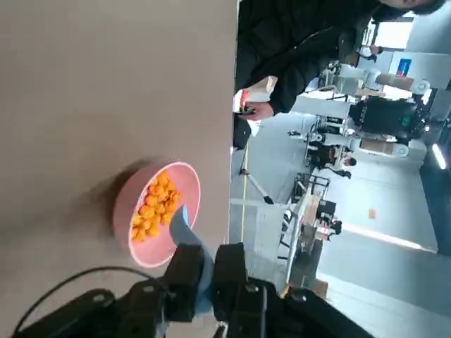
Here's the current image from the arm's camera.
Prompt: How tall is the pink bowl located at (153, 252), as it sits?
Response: About 0.057 m.

